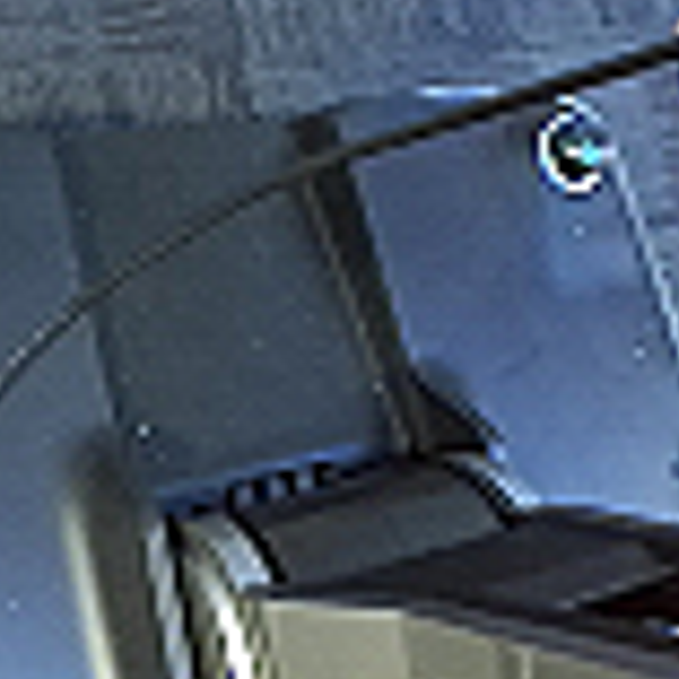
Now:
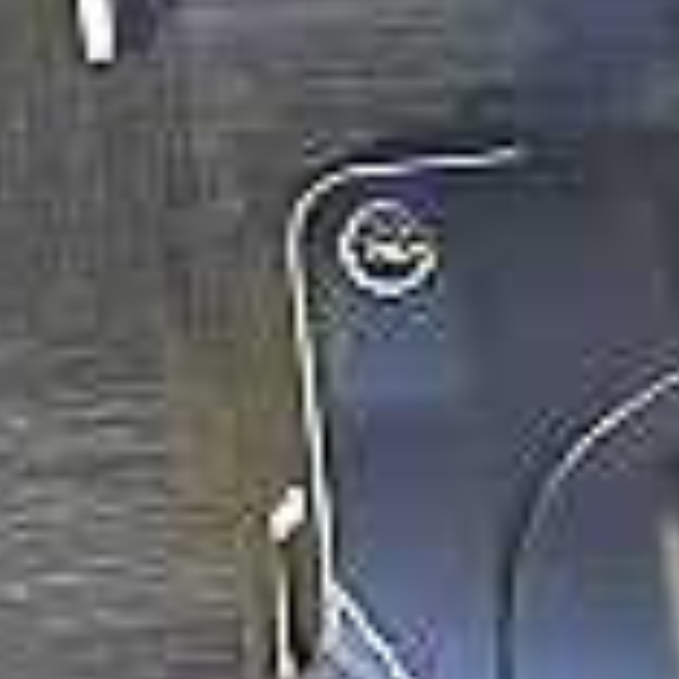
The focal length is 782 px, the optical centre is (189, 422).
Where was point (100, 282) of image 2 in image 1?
out of view
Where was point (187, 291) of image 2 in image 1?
out of view
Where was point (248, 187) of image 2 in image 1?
out of view
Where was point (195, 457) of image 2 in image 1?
out of view
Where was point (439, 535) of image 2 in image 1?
out of view
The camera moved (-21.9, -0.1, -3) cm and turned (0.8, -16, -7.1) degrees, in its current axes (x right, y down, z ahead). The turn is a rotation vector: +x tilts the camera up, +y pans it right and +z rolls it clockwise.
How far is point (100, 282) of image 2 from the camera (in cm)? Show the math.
Same point in image 1: out of view, so can't triangulate
Estimated depth ≈ 70.2 cm
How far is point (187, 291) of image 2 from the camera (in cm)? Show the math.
Same point in image 1: out of view, so can't triangulate
Estimated depth ≈ 70.8 cm
